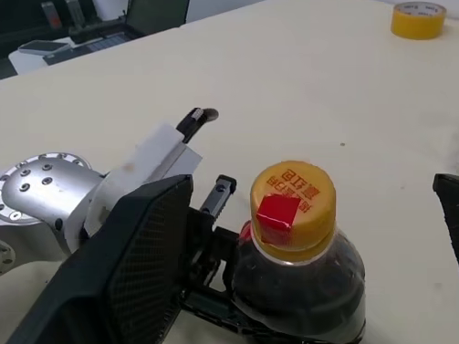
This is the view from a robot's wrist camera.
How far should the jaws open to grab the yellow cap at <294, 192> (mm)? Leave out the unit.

29

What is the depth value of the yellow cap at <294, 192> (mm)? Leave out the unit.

127

